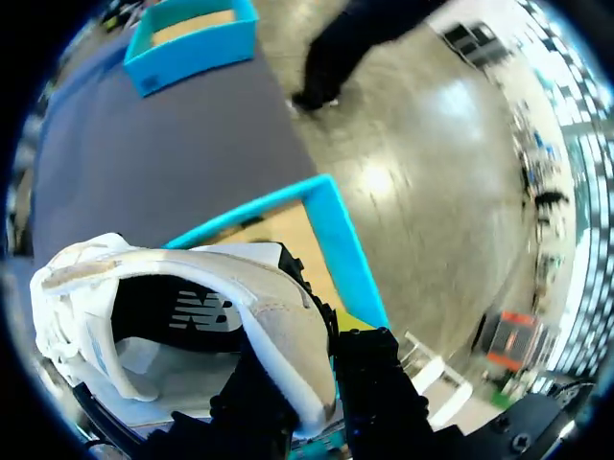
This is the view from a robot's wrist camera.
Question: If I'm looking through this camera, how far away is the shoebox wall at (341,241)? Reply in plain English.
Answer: In camera coordinates, the shoebox wall at (341,241) has a depth of 0.33m.

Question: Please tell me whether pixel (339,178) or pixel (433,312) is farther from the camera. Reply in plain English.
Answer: Of the two, pixel (339,178) and pixel (433,312), the farther is pixel (433,312).

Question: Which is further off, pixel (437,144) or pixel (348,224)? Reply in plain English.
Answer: Checking pixel (437,144) against pixel (348,224), the farther from the camera turns out to be pixel (437,144).

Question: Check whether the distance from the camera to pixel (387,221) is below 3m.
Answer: Yes

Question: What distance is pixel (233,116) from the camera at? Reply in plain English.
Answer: Measured from the camera, pixel (233,116) is 0.35m away.

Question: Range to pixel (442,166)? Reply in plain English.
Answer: From the viewpoint of this photo, pixel (442,166) is 1.74m away.

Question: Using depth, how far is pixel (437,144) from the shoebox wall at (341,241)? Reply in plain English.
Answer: The Euclidean distance from pixel (437,144) to the shoebox wall at (341,241) measures 2.09m.

